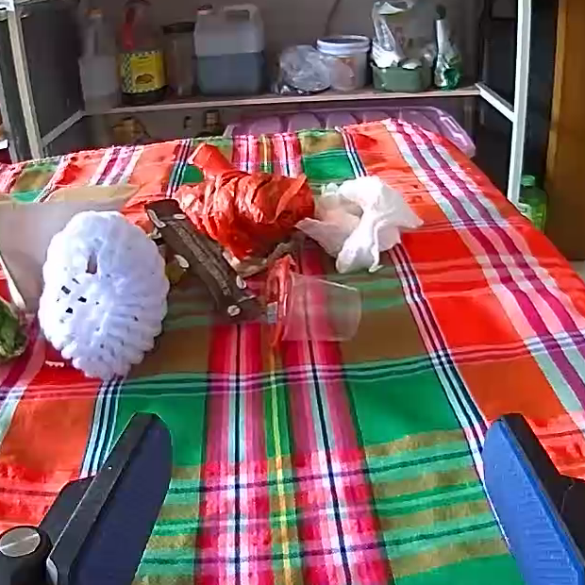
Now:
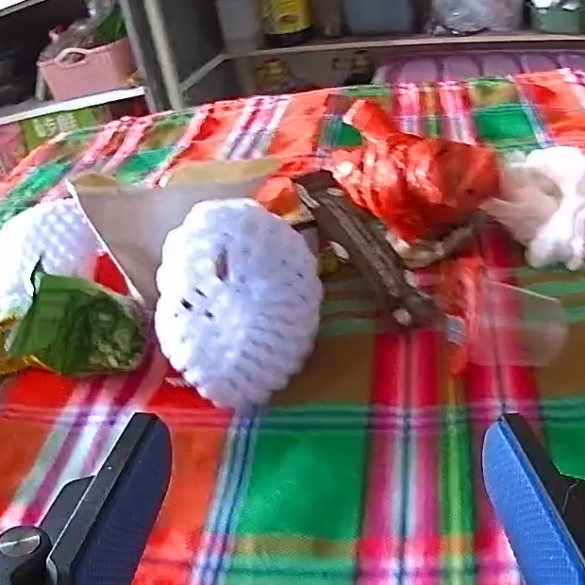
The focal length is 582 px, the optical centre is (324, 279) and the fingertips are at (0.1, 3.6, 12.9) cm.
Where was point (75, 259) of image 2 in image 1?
out of view
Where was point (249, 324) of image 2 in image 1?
[113, 309]
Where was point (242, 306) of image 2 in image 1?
[108, 295]
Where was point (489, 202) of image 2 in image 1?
[303, 221]
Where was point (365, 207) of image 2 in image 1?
[204, 230]
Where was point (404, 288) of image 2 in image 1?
[234, 289]
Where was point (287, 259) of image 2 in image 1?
[143, 259]
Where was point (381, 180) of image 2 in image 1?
[216, 207]
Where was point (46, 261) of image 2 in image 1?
out of view
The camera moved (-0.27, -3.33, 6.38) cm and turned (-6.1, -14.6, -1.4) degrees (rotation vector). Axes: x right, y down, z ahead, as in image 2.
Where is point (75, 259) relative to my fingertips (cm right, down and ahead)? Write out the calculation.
Same point in image 1: out of view, so can't triangulate
Depth by eye ≈ 30.3 cm
Right of the camera ≈ -13.8 cm
Down from the camera ≈ -1.1 cm
From the fingertips = (right, down, depth) - fingertips = (-13.8, -1.1, 30.3) - (0.1, 3.6, 12.9) = (-13.9, -4.7, 17.4) cm
Between the fingers? no
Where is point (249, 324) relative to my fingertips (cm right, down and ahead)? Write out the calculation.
Same point in image 1: (113, 309)
Lens distortion: small
With the camera's turn undone = (113, 309) rotated by (6.1, 14.6, 1.4) degrees = (270, 244)
Shift in y = 244 - 324 = -80 px
Pixels from centre = 244 - 279 = -35 px
Depth = (focal length * move down - pixels from centre * move ahead) / shift = (582 * (-3.33) - (-35) * 6.38) / (-80) = (-1938.06 - (-223.3)) / (-80) = -1714.76 / (-80) = 21.4 cm
Right of the camera = (x - centre x) * depth / focal length = (249 - 324) * 21.4 / 582 = -2.8 cm
Down from the camera = (y - centre y) * depth / focal length = (324 - 279) * 21.4 / 582 = 1.7 cm
From the fingertips = (right, down, depth) - fingertips = (-2.8, 1.7, 21.4) - (0.1, 3.6, 12.9) = (-2.9, -1.9, 8.5) cm
Between the fingers? no
